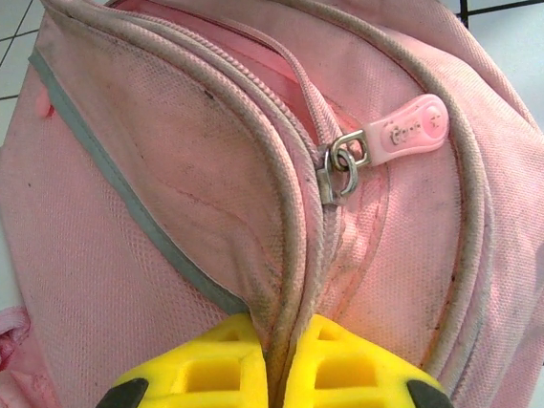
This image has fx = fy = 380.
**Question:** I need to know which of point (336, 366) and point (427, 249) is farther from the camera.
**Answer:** Point (427, 249)

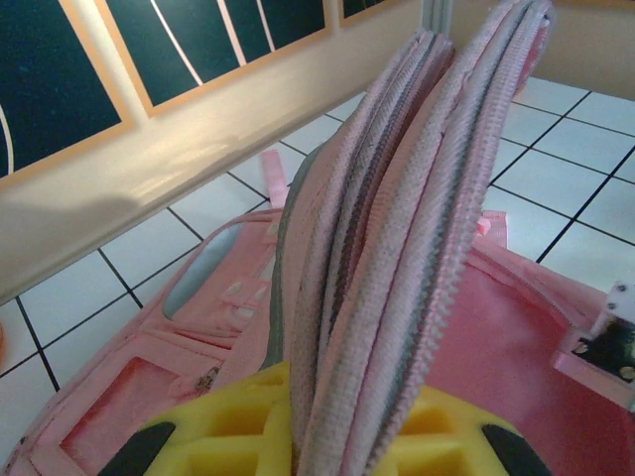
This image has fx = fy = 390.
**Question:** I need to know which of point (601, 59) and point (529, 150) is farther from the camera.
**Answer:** Point (601, 59)

